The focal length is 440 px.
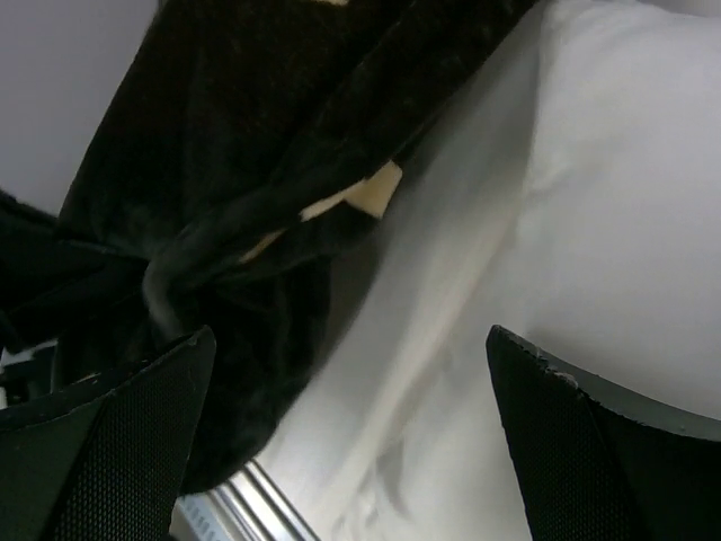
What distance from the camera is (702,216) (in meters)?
0.13

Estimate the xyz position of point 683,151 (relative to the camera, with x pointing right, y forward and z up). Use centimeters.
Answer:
(9.9, 13.4, 3.8)

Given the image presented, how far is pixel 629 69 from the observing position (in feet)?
0.50

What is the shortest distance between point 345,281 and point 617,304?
0.837ft

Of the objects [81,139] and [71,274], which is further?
[81,139]

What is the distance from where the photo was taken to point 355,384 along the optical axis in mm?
369

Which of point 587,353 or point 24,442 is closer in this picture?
point 24,442

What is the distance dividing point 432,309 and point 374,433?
0.375 feet

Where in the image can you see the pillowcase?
[214,192]

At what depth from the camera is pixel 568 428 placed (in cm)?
9.2

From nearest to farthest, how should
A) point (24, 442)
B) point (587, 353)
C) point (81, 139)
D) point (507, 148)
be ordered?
point (24, 442) < point (587, 353) < point (507, 148) < point (81, 139)

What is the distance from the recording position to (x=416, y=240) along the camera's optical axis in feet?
1.11

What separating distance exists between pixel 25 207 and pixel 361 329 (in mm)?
238

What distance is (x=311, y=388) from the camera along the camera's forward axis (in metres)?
0.40

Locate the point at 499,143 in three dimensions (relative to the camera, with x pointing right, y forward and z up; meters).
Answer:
(0.097, 0.305, 0.091)

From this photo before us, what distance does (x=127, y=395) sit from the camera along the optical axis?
9.4 centimetres

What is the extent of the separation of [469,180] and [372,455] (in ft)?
0.75

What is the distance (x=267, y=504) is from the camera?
1.390ft
